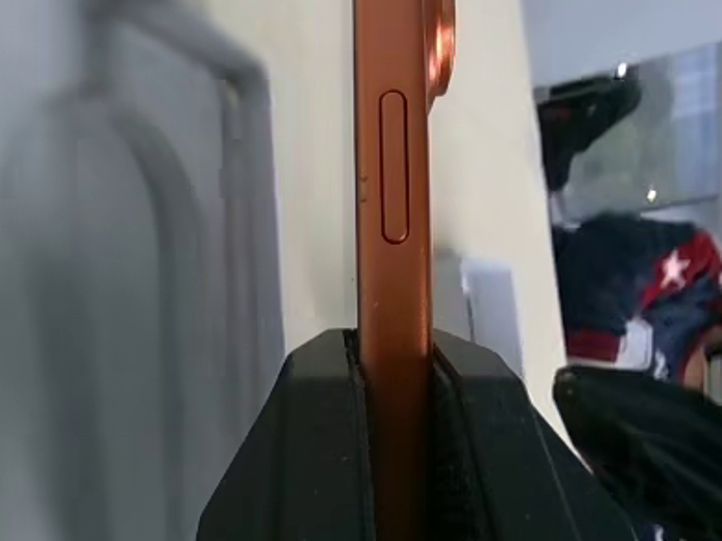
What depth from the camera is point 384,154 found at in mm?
87

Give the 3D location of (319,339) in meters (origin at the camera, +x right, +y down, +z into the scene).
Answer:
(-0.005, 0.009, 0.093)

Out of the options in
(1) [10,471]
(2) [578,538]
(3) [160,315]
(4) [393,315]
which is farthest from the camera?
(3) [160,315]

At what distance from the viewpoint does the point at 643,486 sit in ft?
0.584

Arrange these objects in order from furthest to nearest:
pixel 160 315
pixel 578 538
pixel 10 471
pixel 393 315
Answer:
pixel 160 315
pixel 10 471
pixel 393 315
pixel 578 538

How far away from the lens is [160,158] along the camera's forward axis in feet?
0.663

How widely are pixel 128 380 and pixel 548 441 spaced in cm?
12.8

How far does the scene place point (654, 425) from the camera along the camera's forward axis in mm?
179

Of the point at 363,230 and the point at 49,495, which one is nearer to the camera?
the point at 363,230

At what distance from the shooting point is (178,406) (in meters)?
0.189

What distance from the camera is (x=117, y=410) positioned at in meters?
0.168

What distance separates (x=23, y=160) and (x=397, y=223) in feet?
0.344

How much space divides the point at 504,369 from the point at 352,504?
0.089 feet

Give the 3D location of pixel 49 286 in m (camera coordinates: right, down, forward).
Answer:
(-0.068, 0.003, 0.155)

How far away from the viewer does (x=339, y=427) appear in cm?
7.1

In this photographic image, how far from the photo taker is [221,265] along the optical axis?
21.9 centimetres

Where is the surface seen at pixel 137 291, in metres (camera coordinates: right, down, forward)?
(-0.057, 0.005, 0.184)

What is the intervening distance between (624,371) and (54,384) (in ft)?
0.443

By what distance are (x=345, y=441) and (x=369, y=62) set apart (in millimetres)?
46

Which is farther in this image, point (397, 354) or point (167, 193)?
point (167, 193)

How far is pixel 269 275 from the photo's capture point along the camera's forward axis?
24.2 centimetres

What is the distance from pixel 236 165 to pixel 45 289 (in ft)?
0.307

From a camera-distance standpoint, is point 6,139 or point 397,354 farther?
point 6,139
